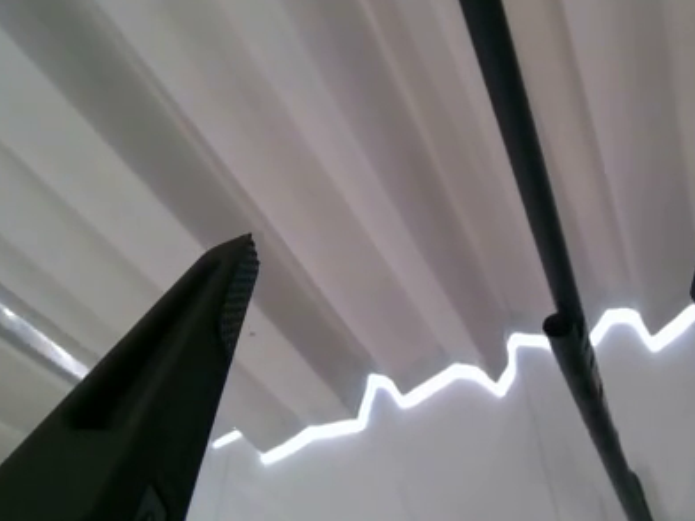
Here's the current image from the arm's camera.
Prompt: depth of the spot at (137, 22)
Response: approx. 830 millimeters

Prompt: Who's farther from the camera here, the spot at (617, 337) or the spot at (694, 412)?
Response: the spot at (617, 337)

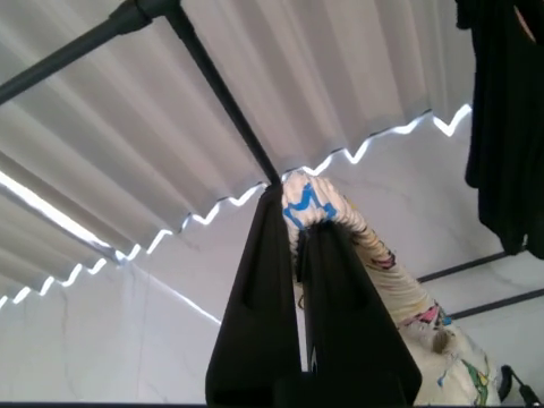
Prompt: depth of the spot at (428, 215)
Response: approx. 1324 millimeters

